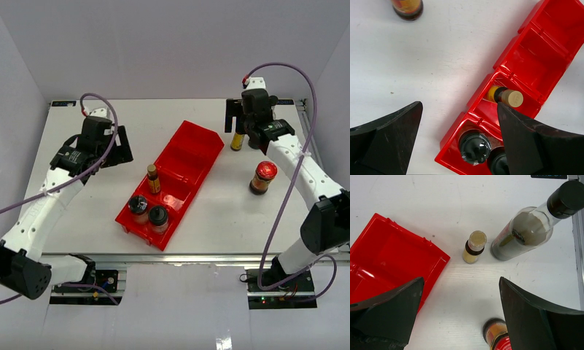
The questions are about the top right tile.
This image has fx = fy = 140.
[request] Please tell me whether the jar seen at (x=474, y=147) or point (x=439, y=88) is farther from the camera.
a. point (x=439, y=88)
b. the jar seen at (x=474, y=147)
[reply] a
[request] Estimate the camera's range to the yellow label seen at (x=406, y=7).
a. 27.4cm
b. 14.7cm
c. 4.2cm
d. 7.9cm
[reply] a
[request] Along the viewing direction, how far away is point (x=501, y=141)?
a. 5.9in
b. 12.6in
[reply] b
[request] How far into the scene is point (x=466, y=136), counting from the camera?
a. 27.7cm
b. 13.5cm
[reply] a
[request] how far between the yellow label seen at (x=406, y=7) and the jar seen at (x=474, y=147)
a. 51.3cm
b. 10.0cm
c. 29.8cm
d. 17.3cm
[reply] c
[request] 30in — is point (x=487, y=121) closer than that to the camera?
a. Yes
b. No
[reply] a
